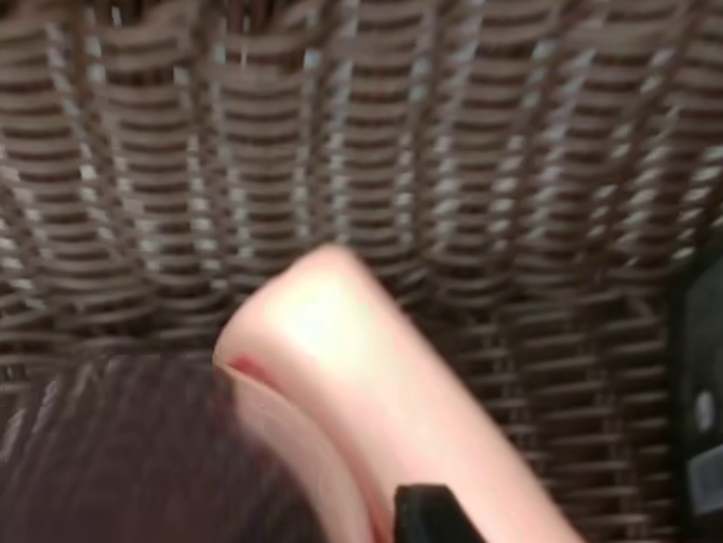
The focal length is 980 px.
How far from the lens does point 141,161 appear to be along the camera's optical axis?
0.243 m

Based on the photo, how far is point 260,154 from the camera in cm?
25.0

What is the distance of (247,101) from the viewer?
0.235 m

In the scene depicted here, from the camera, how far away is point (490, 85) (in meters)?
0.244

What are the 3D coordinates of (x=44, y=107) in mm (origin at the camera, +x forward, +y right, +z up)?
(227, -74, 38)

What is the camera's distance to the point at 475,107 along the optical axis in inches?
9.85

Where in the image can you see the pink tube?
(414, 441)

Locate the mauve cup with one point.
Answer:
(75, 522)

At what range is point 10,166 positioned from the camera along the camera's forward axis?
23.8cm

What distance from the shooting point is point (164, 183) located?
0.818 ft

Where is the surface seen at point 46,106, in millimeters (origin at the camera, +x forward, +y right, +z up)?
(227, -73, 38)

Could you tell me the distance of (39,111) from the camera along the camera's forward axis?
0.745ft
